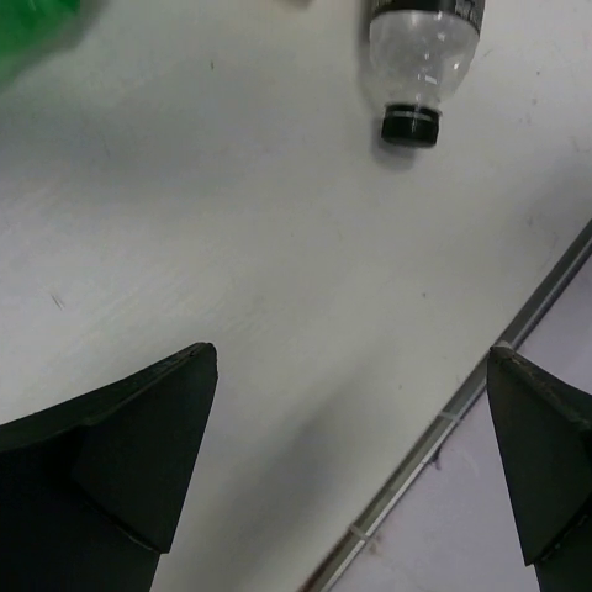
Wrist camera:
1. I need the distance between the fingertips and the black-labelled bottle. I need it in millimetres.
178
